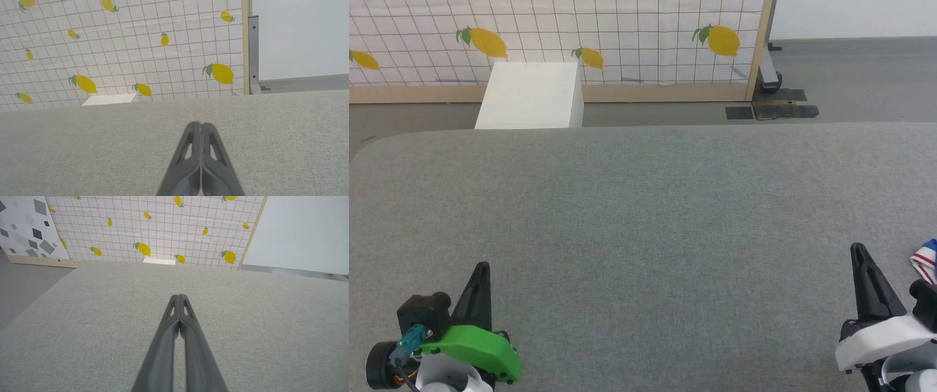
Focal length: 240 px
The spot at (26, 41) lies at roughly 40.5 inches from the camera.
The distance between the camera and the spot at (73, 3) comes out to 35.9 inches.
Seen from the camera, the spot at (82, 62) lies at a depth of 40.5 inches.
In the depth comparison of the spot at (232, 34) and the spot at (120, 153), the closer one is the spot at (120, 153).
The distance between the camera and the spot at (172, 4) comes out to 33.4 inches.
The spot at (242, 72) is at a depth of 35.9 inches.
